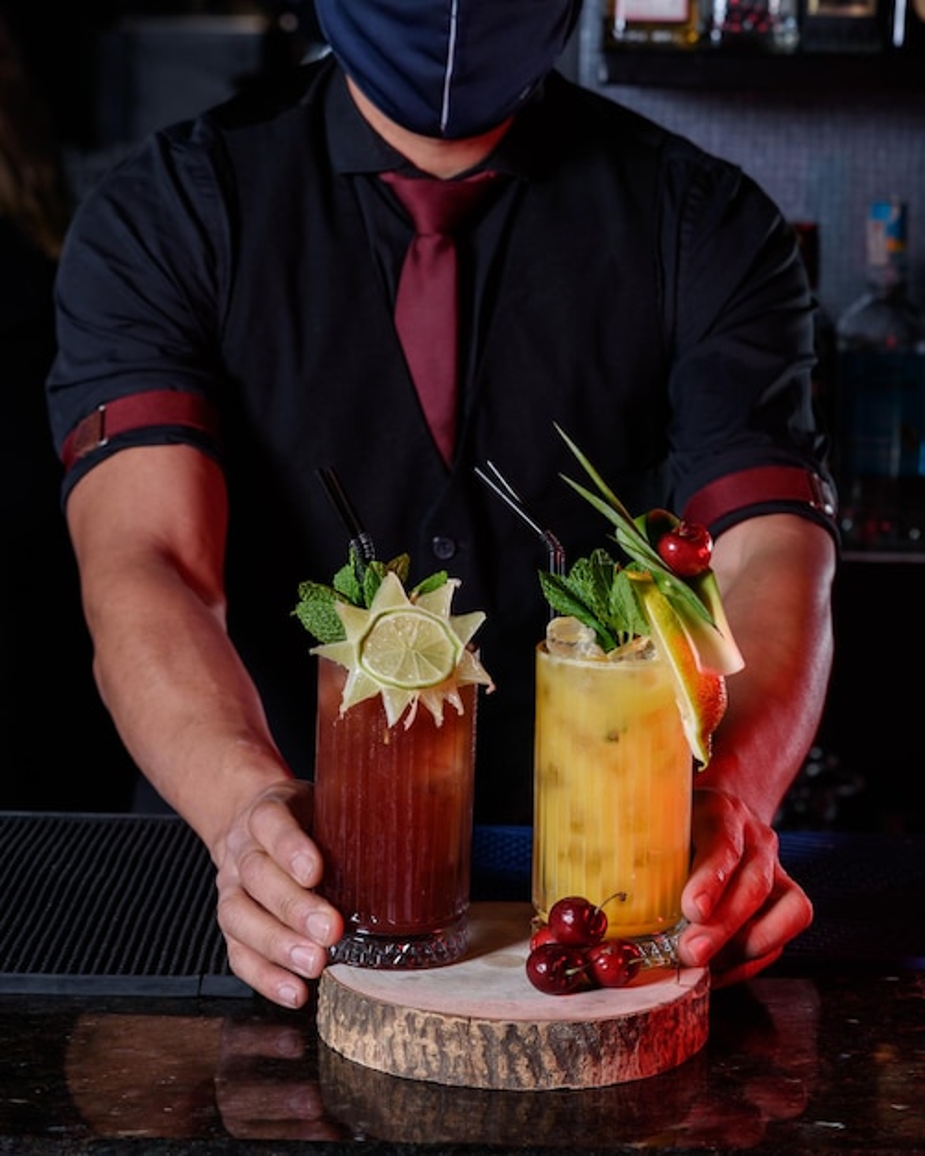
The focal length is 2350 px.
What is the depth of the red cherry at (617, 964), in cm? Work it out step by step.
Endpoints: (586, 963), (642, 963)
Physical size ≈ 2.7 cm
Size in pixels = 642 − 586 = 56 px
Distance from the camera = focal length × physical size / size in pixels = 2350 × 2.7 / 56 = 113.3 cm
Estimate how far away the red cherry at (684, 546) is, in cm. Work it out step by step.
Endpoints: (656, 548), (712, 548)
Physical size ≈ 2.6 cm
Size in pixels = 712 − 656 = 56 px
Distance from the camera = focal length × physical size / size in pixels = 2350 × 2.6 / 56 = 109.1 cm
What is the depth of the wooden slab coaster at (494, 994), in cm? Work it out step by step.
Endpoints: (317, 996), (708, 996)
Physical size ≈ 18.2 cm
Size in pixels = 708 − 317 = 391 px
Distance from the camera = focal length × physical size / size in pixels = 2350 × 18.2 / 391 = 109.4 cm
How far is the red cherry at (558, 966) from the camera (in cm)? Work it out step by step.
Endpoints: (525, 968), (587, 968)
Physical size ≈ 2.9 cm
Size in pixels = 587 − 525 = 62 px
Distance from the camera = focal length × physical size / size in pixels = 2350 × 2.9 / 62 = 109.9 cm
